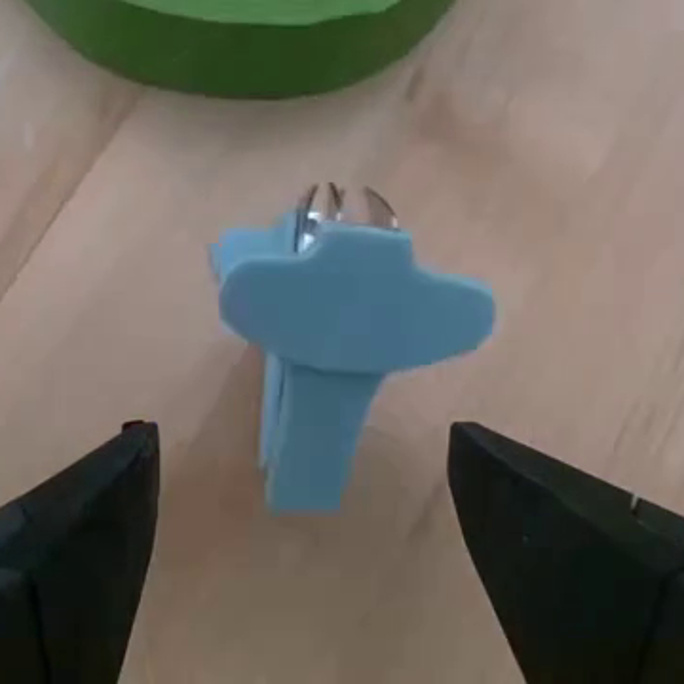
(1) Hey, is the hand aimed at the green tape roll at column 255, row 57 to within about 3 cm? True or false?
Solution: false
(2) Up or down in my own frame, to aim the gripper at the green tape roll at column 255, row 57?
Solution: up
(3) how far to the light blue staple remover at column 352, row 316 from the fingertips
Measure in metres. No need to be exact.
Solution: 0.03 m
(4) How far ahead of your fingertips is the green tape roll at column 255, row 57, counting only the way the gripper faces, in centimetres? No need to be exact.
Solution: 3 cm
